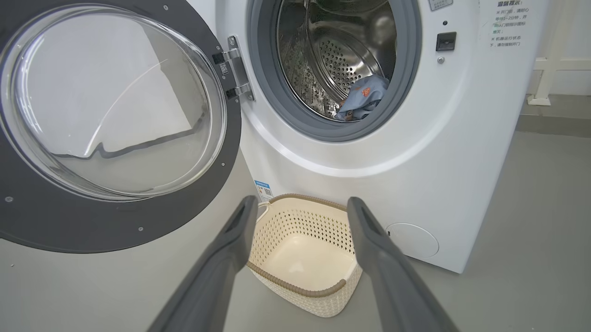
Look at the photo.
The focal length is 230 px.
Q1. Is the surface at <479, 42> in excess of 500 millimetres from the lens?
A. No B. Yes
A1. A. No

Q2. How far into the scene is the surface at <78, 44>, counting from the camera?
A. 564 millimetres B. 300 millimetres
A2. B. 300 millimetres

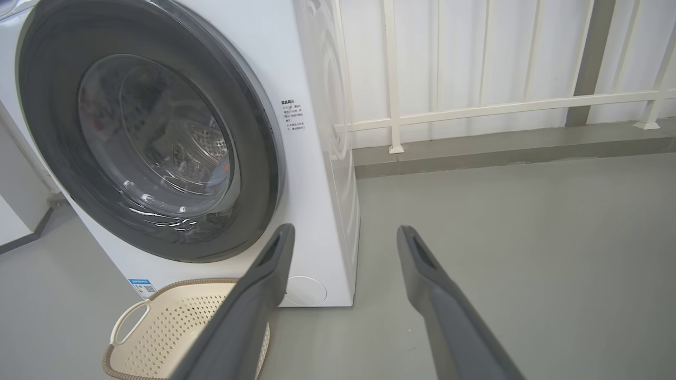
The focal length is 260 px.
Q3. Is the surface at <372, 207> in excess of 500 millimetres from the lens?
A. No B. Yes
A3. B. Yes

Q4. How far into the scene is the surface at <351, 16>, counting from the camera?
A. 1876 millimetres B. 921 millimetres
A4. B. 921 millimetres

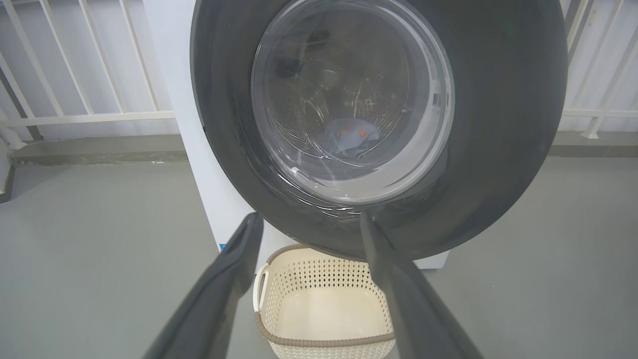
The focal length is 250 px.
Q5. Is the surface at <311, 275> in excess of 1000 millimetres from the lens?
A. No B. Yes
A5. A. No

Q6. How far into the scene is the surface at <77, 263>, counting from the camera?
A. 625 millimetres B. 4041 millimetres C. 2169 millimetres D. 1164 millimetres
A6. A. 625 millimetres

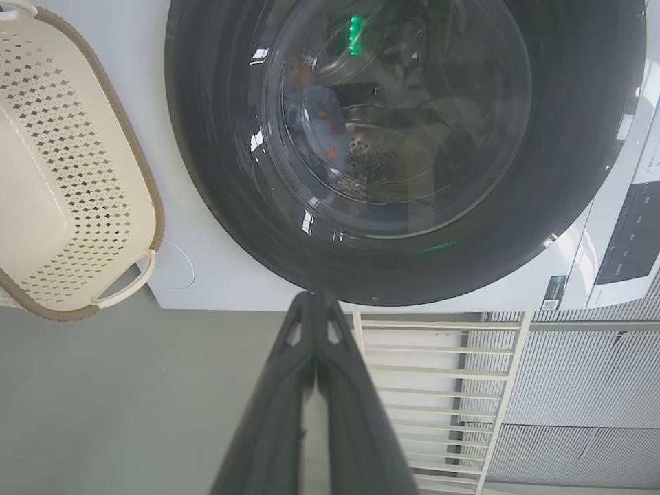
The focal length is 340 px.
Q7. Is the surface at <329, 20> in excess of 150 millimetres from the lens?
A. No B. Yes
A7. B. Yes

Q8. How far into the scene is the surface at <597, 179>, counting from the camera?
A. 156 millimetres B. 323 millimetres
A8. B. 323 millimetres

